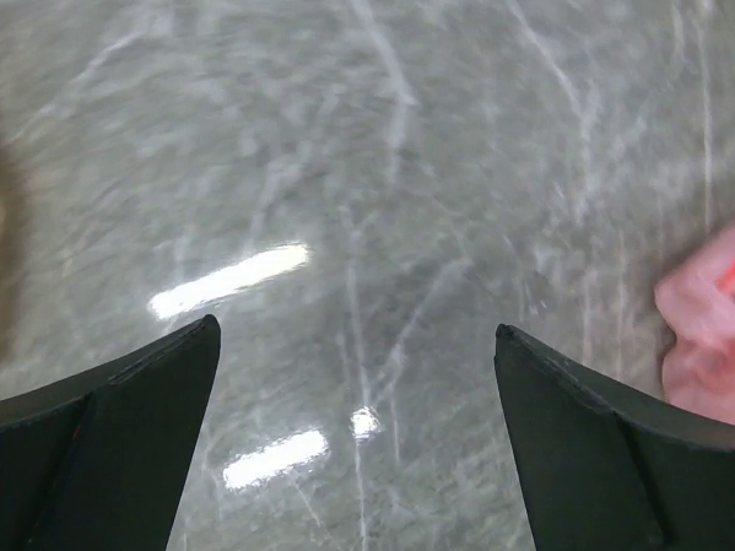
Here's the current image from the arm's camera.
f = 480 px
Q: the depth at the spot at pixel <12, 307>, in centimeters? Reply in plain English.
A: Relative to the camera, the spot at pixel <12, 307> sits at a depth of 33.3 cm.
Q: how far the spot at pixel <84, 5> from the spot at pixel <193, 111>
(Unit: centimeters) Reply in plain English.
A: Going straight from the spot at pixel <84, 5> to the spot at pixel <193, 111> covers 10.5 cm.
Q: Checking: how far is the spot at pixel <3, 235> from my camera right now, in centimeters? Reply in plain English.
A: The estimated depth of the spot at pixel <3, 235> from the camera is 33.3 cm.
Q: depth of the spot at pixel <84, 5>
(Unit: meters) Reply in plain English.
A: From the lens, the spot at pixel <84, 5> is about 0.339 m away.
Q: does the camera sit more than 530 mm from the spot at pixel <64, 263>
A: No.
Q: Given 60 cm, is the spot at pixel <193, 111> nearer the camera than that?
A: Yes.
